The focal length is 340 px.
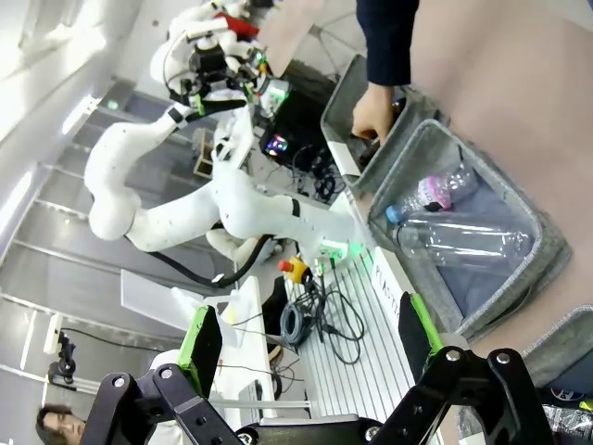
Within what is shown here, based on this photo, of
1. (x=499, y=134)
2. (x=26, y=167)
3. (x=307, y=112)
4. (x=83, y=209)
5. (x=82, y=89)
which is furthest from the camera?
(x=82, y=89)

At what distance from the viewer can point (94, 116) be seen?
3668 mm

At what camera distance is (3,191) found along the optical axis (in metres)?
2.042

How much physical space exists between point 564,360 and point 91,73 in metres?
4.578

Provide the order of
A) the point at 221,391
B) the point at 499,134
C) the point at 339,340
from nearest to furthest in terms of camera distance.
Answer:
the point at 499,134 < the point at 339,340 < the point at 221,391

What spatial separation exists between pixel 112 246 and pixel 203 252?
40.65 inches

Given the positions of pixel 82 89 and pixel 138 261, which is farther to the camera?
pixel 82 89

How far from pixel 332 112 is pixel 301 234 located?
13.36 inches

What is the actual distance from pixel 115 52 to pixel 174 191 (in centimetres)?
233.3

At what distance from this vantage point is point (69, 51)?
2382 millimetres

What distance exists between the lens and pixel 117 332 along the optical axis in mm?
2421

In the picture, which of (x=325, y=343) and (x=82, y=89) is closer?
(x=325, y=343)

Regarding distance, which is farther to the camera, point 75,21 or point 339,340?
point 75,21

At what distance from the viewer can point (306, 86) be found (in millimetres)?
1883

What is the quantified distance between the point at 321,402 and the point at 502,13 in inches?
42.15

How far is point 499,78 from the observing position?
49.1cm

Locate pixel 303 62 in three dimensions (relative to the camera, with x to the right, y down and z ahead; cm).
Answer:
(5.1, -124.8, 233.0)

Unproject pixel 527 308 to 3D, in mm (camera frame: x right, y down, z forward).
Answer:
(311, 105, 374)

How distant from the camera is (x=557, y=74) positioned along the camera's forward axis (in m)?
0.383

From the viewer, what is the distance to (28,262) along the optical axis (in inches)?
87.51

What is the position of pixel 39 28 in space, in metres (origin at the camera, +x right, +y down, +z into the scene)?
(-1.878, -1.471, 1.629)

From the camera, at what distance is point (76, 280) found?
244.9 centimetres

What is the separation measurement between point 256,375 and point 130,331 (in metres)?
2.023
